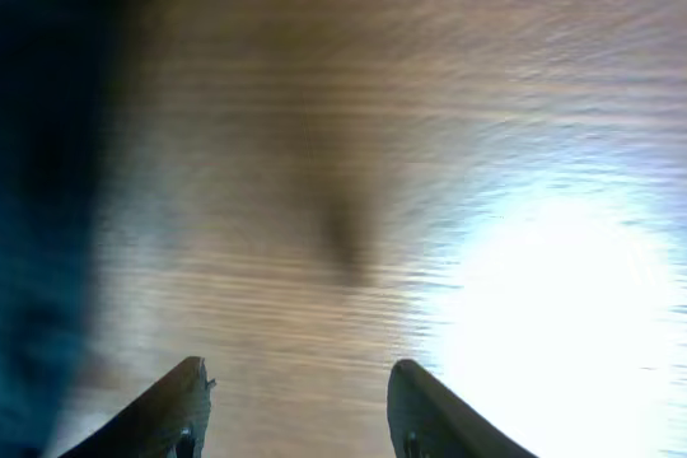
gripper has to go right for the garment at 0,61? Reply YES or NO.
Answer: NO
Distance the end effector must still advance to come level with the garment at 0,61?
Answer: 35 mm
